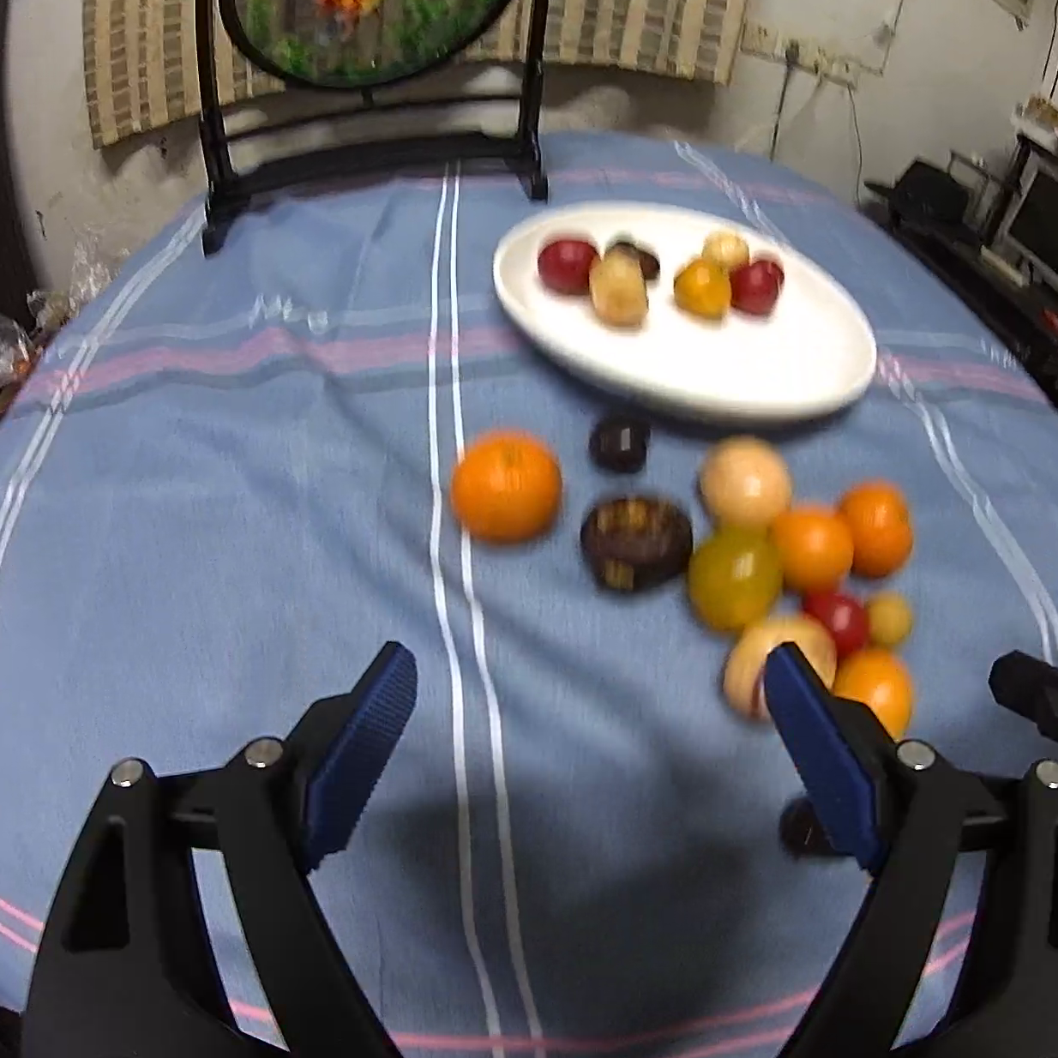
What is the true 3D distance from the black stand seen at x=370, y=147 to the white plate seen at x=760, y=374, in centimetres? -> About 46.2 centimetres
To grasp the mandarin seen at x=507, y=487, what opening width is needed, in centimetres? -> About 4.4 centimetres
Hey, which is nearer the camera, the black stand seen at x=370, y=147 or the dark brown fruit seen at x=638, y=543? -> The dark brown fruit
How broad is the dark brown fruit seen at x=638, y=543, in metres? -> About 0.045 metres
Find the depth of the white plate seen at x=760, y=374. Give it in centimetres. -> About 31.2 centimetres
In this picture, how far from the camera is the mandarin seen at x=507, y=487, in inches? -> About 7.9 inches
